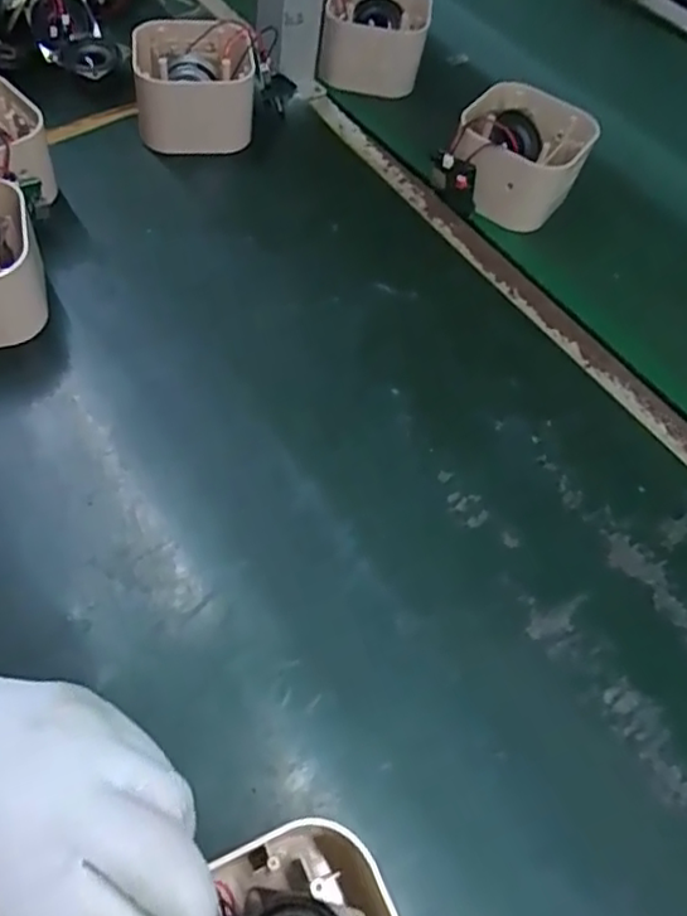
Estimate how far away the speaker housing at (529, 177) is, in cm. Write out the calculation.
Endpoints: (548, 93), (481, 217)
Actual size ≈ 10.6 cm
Apparent size = √((548 − 481)² + (217 − 93)²) = 141 px
Focal length ≈ 710 px
Distance from the camera = focal length × actual size ÷ apparent size = 710 × 10.6 ÷ 141 = 53.4 cm
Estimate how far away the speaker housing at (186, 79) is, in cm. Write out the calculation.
Endpoints: (193, 19), (193, 156)
Actual size ≈ 10.6 cm
Apparent size = 156 − 19 = 137 px
Distance from the camera = focal length × actual size ÷ apparent size = 710 × 10.6 ÷ 137 = 54.9 cm
